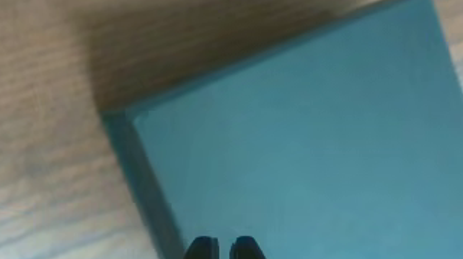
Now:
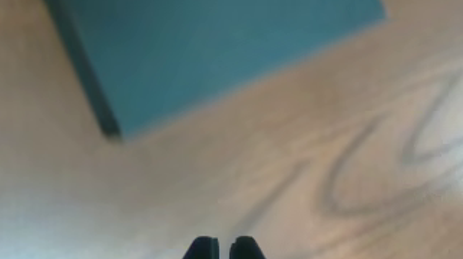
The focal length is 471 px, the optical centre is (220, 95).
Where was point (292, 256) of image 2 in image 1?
out of view
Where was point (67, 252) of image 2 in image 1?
out of view
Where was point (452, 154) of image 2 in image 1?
out of view
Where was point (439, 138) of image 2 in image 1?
out of view
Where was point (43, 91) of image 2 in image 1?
out of view
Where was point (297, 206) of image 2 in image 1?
out of view
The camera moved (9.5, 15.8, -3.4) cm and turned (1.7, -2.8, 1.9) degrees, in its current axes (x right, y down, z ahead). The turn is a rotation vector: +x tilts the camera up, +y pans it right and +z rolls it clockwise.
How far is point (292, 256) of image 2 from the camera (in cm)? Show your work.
In image 1: out of view, so can't triangulate
Depth by eye ≈ 37.5 cm
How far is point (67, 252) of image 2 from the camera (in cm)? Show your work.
In image 1: out of view, so can't triangulate
Depth by eye ≈ 31.6 cm
